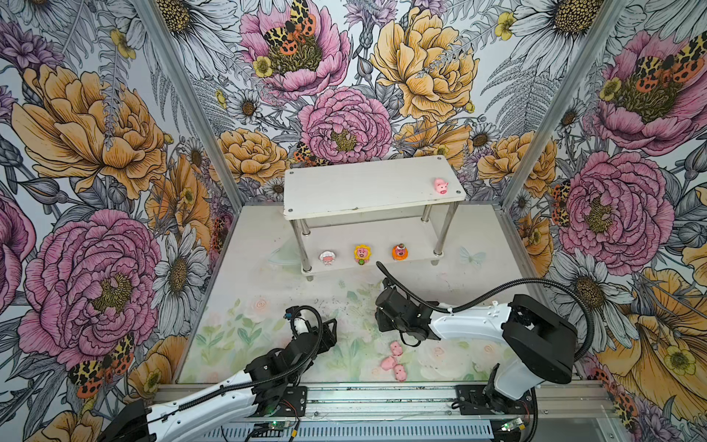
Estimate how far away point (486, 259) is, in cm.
105.7
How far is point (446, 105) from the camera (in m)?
0.946
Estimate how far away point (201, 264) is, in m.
0.977
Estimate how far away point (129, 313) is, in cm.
67.3
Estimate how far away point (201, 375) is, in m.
0.798
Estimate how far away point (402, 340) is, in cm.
76.0
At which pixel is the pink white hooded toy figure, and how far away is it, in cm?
(327, 257), 90.9 cm
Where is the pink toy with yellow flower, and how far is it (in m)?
(362, 253), 0.931 m
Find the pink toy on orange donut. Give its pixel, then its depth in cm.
(400, 252), 93.5 cm
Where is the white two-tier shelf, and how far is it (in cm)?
(399, 212), 121.1 cm
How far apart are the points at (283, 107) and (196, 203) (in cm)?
43.8
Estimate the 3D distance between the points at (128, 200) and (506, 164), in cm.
124.9
